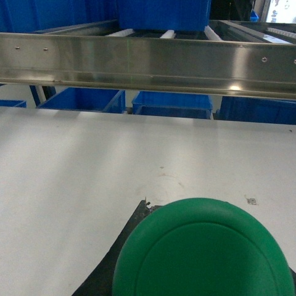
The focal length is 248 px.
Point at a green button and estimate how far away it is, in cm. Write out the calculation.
Pixel: (203, 250)
Endpoints: (122, 246), (279, 246)
Apparent size = 279 - 122 = 157 px
Physical size ≈ 4.6 cm
Distance = focal length · physical size / apparent size = 248 · 4.6 / 157 = 7.3 cm
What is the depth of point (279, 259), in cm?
6.8
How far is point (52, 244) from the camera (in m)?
0.322
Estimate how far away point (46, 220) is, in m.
0.351
